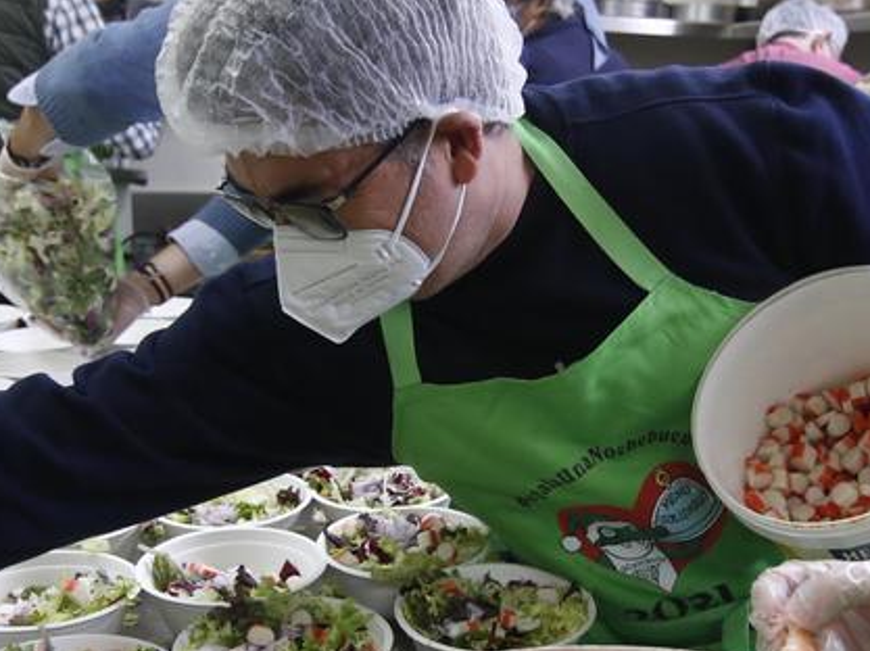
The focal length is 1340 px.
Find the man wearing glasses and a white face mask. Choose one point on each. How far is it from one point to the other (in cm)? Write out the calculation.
Man wearing glasses: at (457, 291), depth ≈ 94.3 cm
White face mask: at (355, 268), depth ≈ 86.9 cm
Difference in the image plane ≈ 6.4 cm
Depth difference = 94.3 − 86.9 = 7.4 cm
Straight-line distance = √(difference in the image plane² + depth difference²) = √(6.4² + 7.4²) = 9.8 cm
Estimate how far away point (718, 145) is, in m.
0.934
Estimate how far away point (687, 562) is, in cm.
97.7
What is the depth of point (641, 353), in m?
0.926
